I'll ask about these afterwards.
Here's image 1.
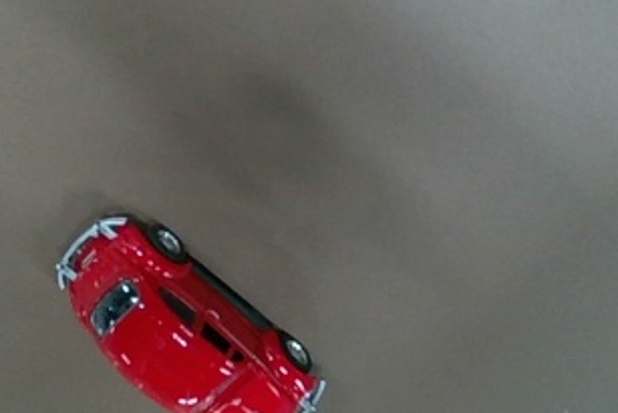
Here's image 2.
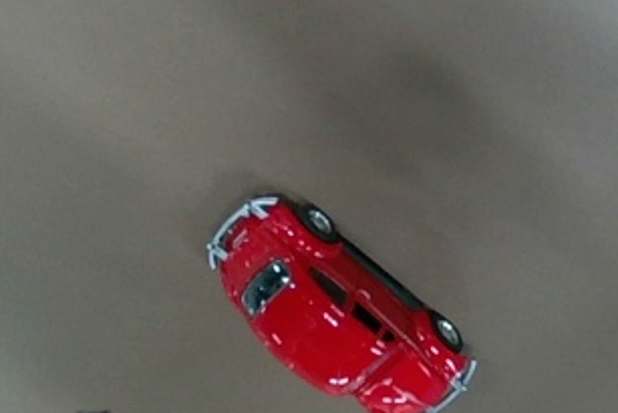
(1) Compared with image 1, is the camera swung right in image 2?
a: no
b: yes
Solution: a
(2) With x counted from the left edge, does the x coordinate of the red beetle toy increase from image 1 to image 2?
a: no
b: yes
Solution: b
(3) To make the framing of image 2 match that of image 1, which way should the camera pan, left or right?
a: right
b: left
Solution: a
